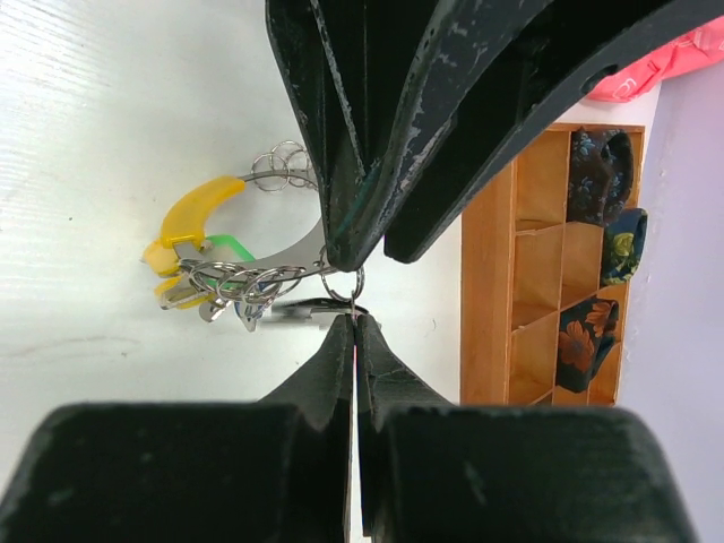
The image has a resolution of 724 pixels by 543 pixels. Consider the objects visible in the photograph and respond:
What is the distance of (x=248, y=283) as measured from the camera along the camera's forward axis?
17.0cm

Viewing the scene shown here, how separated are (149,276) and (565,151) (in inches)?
13.55

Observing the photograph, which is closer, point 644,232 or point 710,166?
point 644,232

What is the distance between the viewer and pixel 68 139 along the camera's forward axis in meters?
0.195

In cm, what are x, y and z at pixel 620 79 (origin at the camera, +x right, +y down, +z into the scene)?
(27.0, -20.2, 45.6)

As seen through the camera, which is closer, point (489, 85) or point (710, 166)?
point (489, 85)

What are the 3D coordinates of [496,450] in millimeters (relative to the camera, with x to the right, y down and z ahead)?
(10, 13, 32)

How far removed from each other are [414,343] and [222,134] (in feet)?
0.727

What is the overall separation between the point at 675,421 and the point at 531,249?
371 mm

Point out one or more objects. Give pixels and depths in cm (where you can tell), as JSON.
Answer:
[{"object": "green tag", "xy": [231, 242]}, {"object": "keys", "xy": [301, 306], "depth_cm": 28.0}]

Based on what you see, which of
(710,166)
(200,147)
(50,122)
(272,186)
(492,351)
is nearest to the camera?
(50,122)

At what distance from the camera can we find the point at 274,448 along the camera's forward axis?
0.032 m

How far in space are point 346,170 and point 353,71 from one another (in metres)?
0.025

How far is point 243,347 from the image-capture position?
268 millimetres

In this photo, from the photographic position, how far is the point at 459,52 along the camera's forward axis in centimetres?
7.8

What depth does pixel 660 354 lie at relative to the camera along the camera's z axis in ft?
1.974

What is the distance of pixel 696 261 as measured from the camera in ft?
1.897

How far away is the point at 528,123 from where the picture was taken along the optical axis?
10.8 cm
